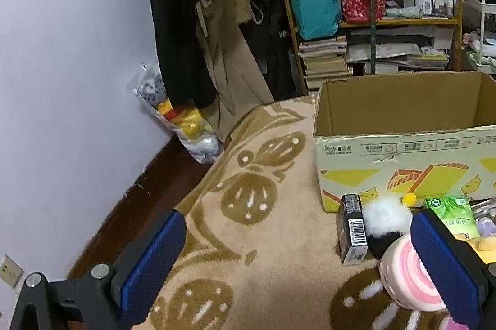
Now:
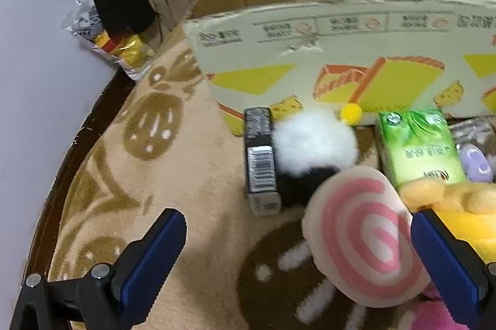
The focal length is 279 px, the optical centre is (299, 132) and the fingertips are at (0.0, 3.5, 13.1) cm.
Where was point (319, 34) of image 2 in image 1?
[397, 152]
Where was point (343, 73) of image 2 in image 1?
[407, 174]
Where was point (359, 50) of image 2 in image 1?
[418, 161]
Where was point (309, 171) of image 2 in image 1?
[386, 234]
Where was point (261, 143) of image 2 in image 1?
[356, 217]
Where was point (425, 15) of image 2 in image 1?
[457, 139]
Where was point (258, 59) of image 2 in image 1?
[358, 165]
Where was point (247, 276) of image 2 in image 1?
[337, 304]
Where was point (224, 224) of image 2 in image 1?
[320, 270]
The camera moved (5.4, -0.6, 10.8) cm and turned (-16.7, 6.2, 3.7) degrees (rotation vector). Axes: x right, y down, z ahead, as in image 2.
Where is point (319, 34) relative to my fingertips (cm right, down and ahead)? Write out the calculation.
In image 1: (397, 152)
Lens distortion: too large to triangulate
Depth by eye ≈ 15.6 cm
Right of the camera ≈ 1.2 cm
Down from the camera ≈ -5.8 cm
From the fingertips = (right, down, depth) − fingertips = (1.2, -5.8, 15.6) − (0.0, 3.5, 13.1) = (1.2, -9.3, 2.5) cm
Between the fingers? no
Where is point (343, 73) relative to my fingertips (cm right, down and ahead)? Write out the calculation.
In image 1: (407, 174)
Lens distortion: too large to triangulate
Depth by eye ≈ 17.9 cm
Right of the camera = (x − centre x) × depth / focal length = (343 − 299) × 17.9 / 279 = 2.8 cm
Down from the camera = (y − centre y) × depth / focal length = (73 − 132) × 17.9 / 279 = -3.8 cm
From the fingertips = (right, down, depth) − fingertips = (2.8, -3.8, 17.9) − (0.0, 3.5, 13.1) = (2.8, -7.3, 4.8) cm
Between the fingers? no
